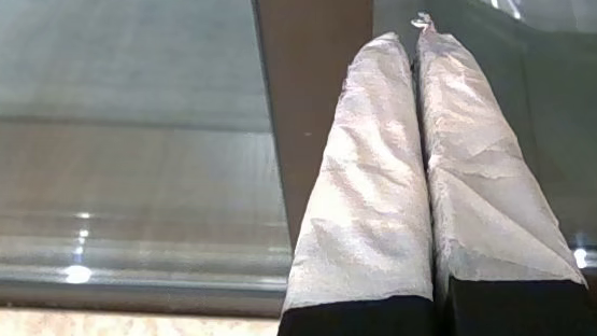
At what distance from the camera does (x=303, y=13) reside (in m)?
0.49

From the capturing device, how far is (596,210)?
0.91 m

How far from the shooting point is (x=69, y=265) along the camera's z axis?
43.90 inches

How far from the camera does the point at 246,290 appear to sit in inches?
42.68
